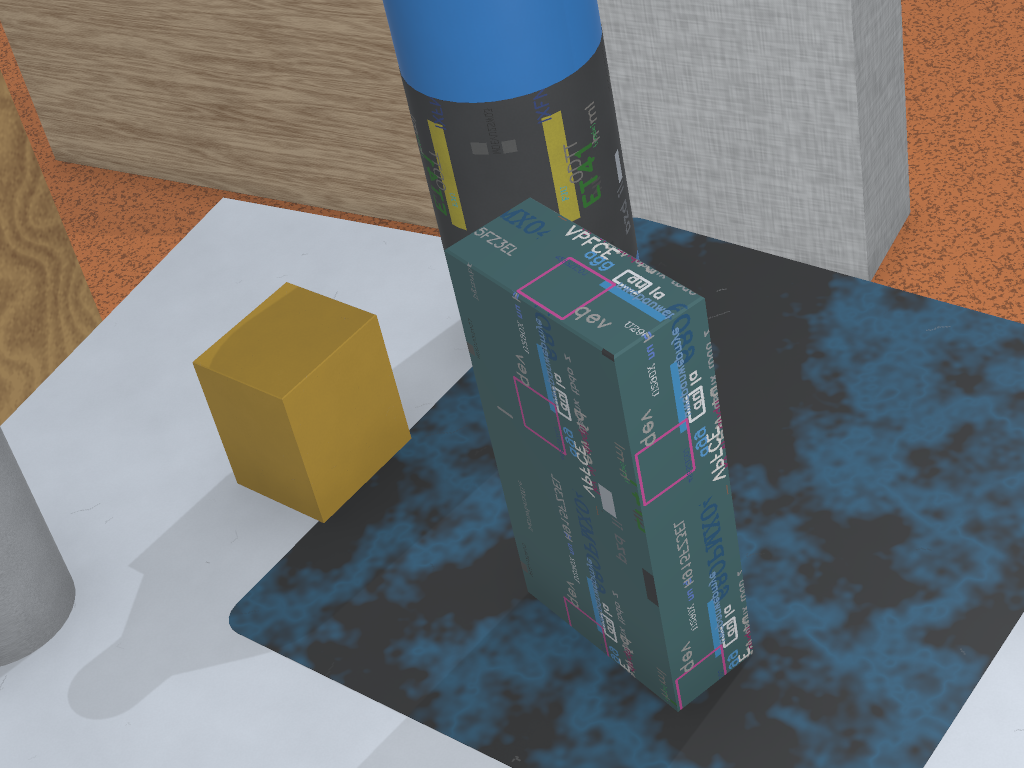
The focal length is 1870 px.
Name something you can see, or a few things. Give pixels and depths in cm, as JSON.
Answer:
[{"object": "box", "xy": [607, 444], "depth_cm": 63.0}]

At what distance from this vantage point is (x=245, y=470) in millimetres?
835

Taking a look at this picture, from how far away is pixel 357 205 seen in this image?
2575 millimetres

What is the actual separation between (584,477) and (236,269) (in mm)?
372

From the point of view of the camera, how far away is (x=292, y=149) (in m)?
2.564

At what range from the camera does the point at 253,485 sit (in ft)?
2.753

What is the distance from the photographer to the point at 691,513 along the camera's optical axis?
2.151 ft

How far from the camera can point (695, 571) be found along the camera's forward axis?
673 millimetres

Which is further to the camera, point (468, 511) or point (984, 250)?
point (984, 250)

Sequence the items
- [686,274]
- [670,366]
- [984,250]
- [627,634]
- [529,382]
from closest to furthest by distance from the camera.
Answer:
[670,366] < [529,382] < [627,634] < [686,274] < [984,250]

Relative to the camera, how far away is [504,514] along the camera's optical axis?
2.637 feet

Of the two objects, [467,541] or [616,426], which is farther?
[467,541]

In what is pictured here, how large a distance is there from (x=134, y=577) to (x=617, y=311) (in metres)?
0.306

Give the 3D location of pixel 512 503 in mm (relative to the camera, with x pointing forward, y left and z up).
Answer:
(728, 0, -47)

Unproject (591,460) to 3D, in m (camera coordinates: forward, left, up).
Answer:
(0.647, -0.028, -0.027)

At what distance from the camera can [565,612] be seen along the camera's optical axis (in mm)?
744

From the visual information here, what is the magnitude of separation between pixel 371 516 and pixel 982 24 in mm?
2086

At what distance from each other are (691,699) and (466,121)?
252 mm
